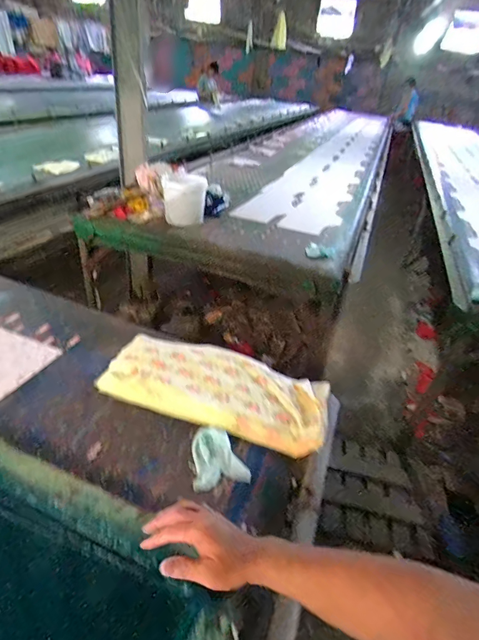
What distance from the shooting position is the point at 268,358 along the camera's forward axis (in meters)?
2.619

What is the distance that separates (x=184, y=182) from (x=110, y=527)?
4.898 feet

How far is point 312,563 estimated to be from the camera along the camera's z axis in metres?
0.474

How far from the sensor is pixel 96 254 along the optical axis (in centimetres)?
186.0

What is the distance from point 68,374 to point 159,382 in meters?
0.233

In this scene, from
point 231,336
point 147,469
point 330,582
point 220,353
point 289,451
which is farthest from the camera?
point 231,336

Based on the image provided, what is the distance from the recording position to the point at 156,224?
173.3cm

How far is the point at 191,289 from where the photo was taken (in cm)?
254.0

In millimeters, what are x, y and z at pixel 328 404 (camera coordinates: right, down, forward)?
(217, 206, 923)

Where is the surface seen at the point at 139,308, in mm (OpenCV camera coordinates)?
(-694, -79, 2613)

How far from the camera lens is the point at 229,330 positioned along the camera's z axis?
2573 millimetres

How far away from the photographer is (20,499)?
646 millimetres

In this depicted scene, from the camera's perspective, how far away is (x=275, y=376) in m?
0.999

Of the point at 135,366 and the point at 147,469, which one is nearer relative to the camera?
the point at 147,469

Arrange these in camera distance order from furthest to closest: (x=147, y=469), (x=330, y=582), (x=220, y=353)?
(x=220, y=353)
(x=147, y=469)
(x=330, y=582)

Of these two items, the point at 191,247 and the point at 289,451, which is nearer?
the point at 289,451

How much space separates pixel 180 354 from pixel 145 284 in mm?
1656

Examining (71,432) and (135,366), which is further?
(135,366)

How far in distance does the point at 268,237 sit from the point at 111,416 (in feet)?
3.999

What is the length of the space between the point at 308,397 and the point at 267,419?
129 millimetres

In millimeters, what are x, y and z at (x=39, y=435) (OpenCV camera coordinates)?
(-401, 231, 755)

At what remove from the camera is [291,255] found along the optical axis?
1.732 metres

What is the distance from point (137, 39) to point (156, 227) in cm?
102.6
